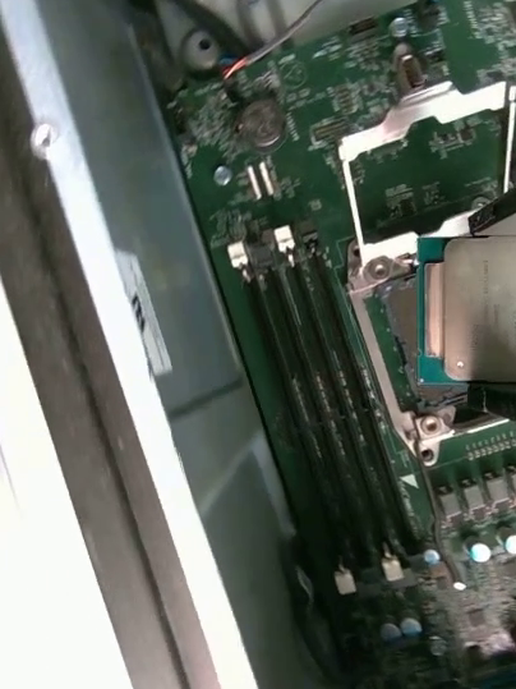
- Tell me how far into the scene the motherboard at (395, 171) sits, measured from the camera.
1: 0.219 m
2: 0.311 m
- 1
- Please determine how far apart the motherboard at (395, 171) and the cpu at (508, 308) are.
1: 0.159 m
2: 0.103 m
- 2
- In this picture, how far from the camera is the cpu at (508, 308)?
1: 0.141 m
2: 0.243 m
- 1
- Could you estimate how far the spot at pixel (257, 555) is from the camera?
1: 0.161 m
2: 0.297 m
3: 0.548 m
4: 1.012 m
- 1
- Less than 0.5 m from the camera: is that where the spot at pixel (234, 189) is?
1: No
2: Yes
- 2
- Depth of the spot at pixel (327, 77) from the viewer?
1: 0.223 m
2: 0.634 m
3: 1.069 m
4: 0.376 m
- 1
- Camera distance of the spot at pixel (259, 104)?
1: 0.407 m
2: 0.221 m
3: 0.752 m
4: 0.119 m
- 2
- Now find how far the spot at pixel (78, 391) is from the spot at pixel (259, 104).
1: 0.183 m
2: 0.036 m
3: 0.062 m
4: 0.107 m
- 1
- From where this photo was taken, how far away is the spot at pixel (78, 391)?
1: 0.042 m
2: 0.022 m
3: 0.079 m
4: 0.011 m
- 3
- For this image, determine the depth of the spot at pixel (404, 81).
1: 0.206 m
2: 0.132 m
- 1
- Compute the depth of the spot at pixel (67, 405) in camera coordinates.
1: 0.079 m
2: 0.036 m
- 1
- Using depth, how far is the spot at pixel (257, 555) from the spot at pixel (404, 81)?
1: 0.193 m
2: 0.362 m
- 1
